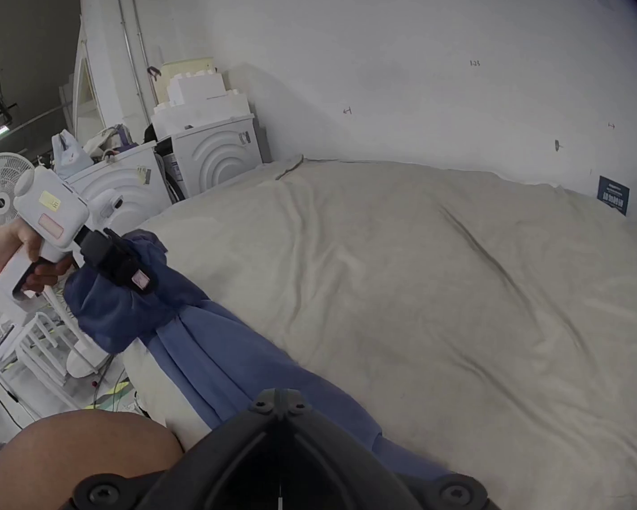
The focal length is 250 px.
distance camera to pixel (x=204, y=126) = 116.7 centimetres
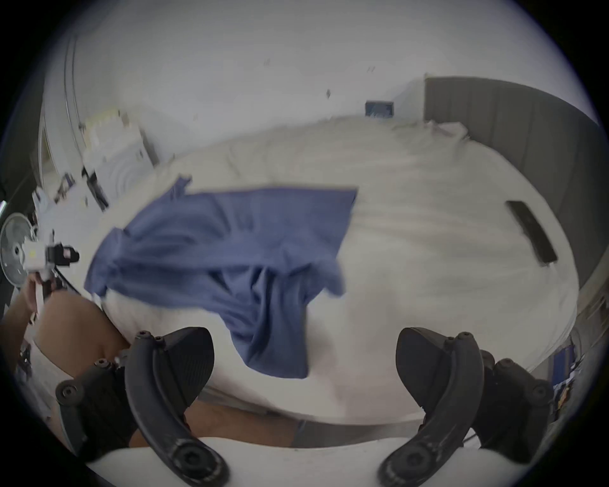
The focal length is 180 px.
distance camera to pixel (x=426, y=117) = 68.7 centimetres
